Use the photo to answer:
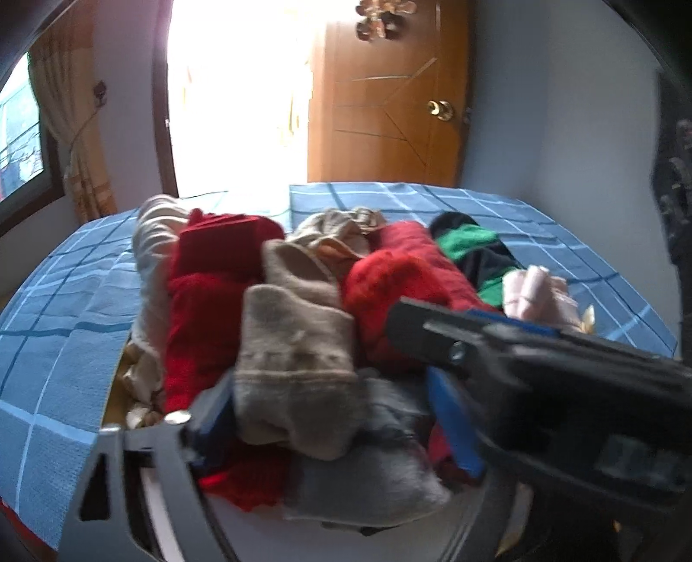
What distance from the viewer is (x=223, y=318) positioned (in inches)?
4.45

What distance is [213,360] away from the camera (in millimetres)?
105

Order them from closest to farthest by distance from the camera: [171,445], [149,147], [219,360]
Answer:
1. [171,445]
2. [219,360]
3. [149,147]

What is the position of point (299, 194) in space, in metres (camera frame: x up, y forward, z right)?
(0.180, 0.464, -0.075)

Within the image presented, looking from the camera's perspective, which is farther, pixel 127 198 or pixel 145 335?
pixel 127 198

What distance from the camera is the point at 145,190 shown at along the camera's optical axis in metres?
0.976

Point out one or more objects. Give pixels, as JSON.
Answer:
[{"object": "drawer", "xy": [113, 391]}]

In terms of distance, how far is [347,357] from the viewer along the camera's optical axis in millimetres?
96

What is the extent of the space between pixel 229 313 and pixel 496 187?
0.823 metres

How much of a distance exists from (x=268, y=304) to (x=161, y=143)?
1.361 meters

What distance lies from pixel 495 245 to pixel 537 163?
596 millimetres

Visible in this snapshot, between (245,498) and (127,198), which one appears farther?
(127,198)

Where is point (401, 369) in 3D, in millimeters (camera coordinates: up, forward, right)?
(-41, 137, 32)

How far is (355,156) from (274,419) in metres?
1.188

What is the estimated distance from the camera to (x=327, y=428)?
8.5 cm

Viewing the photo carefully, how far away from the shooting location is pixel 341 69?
2.972 feet

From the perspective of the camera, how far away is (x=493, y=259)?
0.637 feet

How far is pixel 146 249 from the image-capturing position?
14.7cm
